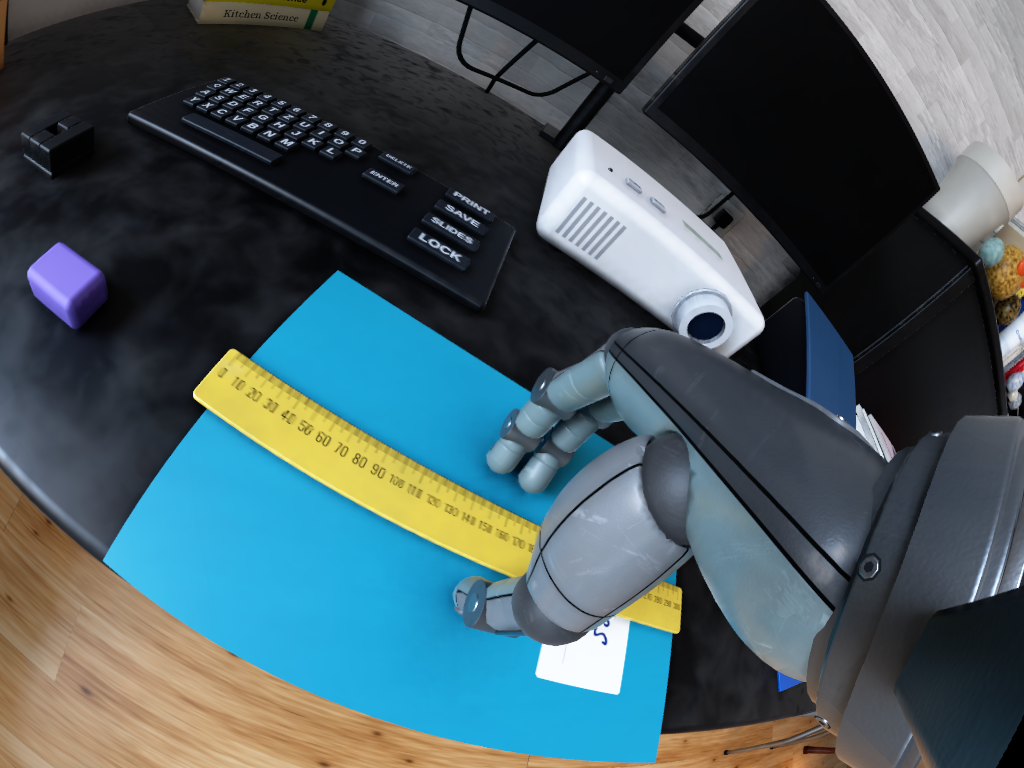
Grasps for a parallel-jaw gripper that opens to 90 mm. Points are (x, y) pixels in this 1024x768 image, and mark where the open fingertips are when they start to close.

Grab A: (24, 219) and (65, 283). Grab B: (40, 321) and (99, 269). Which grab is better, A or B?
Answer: B

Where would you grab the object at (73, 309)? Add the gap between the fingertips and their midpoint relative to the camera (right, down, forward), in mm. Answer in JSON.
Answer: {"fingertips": [[38, 326], [99, 265]], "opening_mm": 51, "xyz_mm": [-235, -48, 126]}

